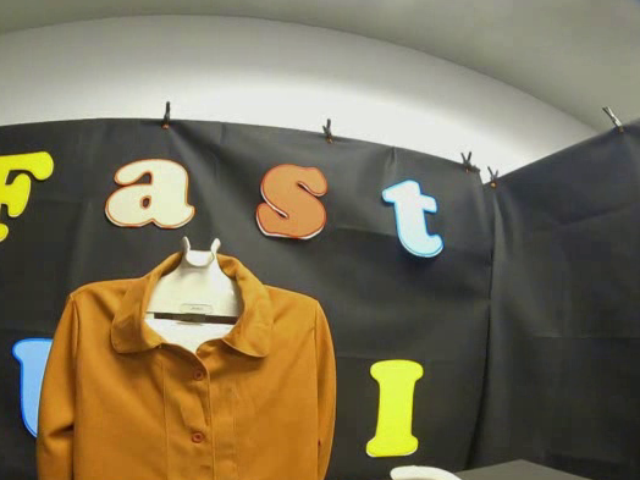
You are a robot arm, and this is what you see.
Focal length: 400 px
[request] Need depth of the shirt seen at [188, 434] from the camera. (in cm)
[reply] Maybe 43.9 centimetres.
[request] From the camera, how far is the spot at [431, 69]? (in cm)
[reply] About 217.8 centimetres.
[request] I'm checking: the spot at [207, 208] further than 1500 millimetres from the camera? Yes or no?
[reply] No.
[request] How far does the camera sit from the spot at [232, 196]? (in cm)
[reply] Estimated at 108.9 centimetres.
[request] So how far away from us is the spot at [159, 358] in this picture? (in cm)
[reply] About 47.7 centimetres from the camera.
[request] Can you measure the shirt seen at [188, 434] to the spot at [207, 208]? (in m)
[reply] I'd say 0.733 metres.
